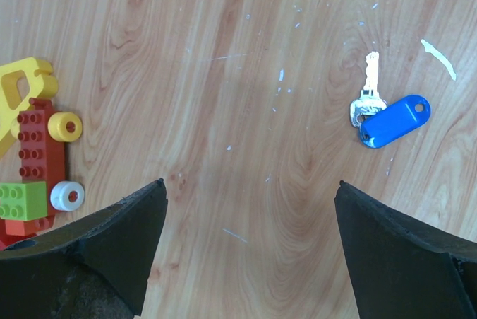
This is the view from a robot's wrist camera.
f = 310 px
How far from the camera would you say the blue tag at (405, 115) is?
approximately 20.2 centimetres

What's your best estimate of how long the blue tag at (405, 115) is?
approximately 4.9 centimetres

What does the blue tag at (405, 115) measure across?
approximately 2.1 centimetres

